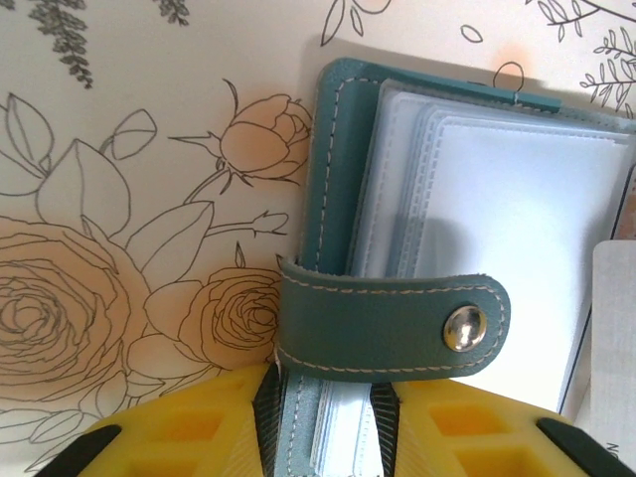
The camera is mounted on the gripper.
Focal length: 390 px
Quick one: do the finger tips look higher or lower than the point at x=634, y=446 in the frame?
higher
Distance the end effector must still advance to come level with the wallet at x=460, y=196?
0.4 inches
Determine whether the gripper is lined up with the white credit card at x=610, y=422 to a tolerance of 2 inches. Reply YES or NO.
NO
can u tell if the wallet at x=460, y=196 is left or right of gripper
right
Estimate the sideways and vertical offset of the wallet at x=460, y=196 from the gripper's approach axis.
1.1 inches to the right, then 1.7 inches up
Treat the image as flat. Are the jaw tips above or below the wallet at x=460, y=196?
below
